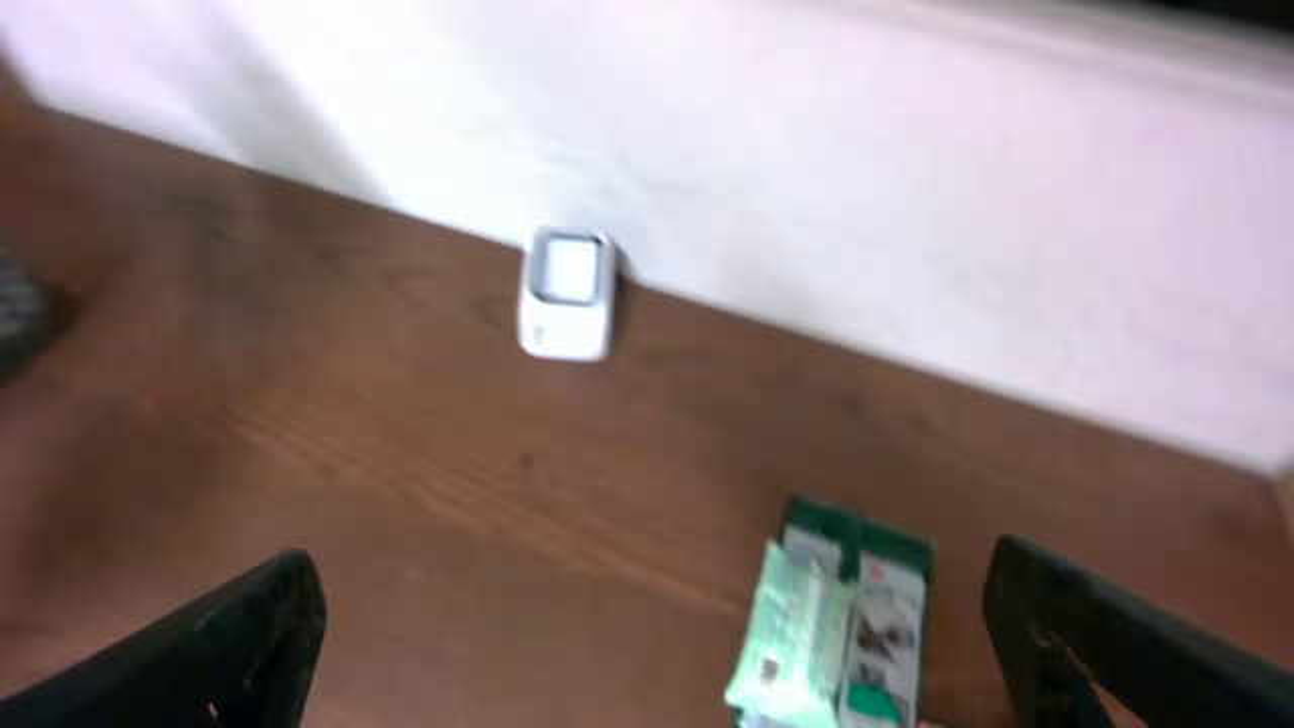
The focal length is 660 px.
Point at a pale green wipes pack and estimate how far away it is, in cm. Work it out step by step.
Location: (783, 684)
Edge pixels: (749, 625), (842, 652)
Span in pixels = √((842 - 749)² + (652 - 625)²) = 97 px
Real span ≈ 7.5 cm
Depth = focal length · real span / span in pixels = 660 · 7.5 / 97 = 51.0 cm
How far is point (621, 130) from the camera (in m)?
0.645
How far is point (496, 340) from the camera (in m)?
0.723
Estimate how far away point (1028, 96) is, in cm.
51.1
